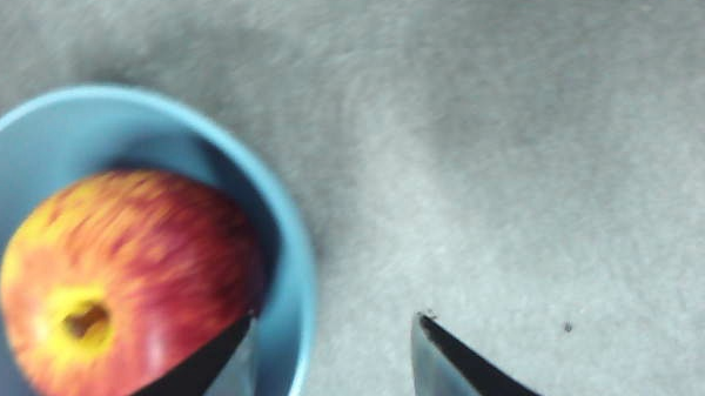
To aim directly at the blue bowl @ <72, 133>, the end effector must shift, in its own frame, up.
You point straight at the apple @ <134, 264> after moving 2.1in to the left and 0.5in up.
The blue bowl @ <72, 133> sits 4.1in from the gripper's fingertips.
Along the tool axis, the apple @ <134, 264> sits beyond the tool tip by 0.4in.
